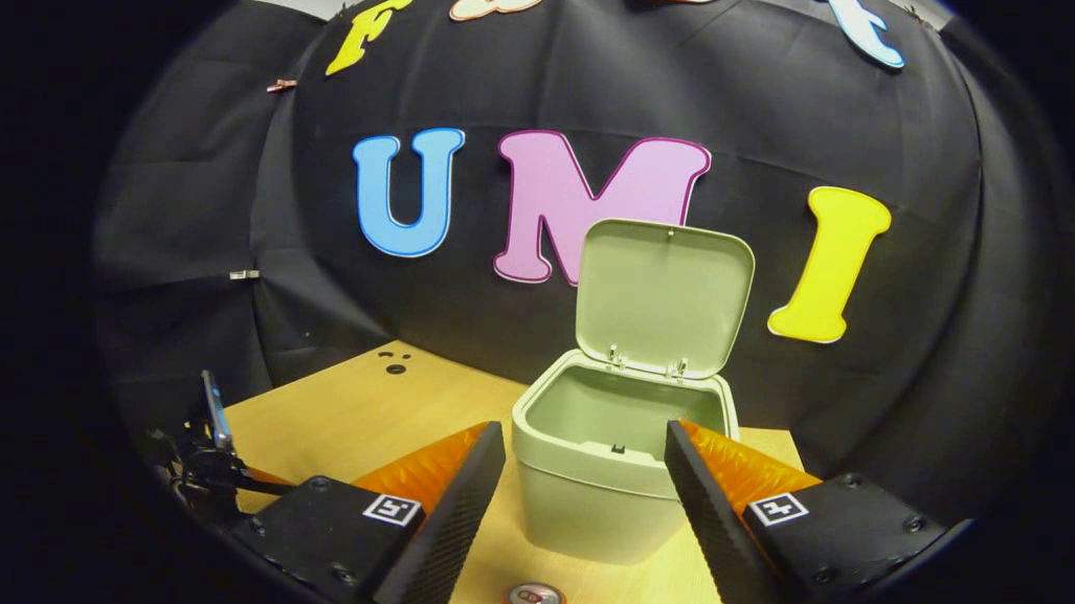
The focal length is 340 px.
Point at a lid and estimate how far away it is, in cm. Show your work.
Location: (665, 273)
Endpoints: (579, 283), (743, 312)
Size in the image = sqrt((743 - 579)**2 + (312 - 283)**2) = 167 px
Actual size ~ 18.7 cm
Depth = focal length * actual size / size in the image = 340 * 18.7 / 167 = 38.1 cm
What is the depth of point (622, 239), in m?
0.353
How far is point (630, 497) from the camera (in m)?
0.221
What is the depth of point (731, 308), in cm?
33.5
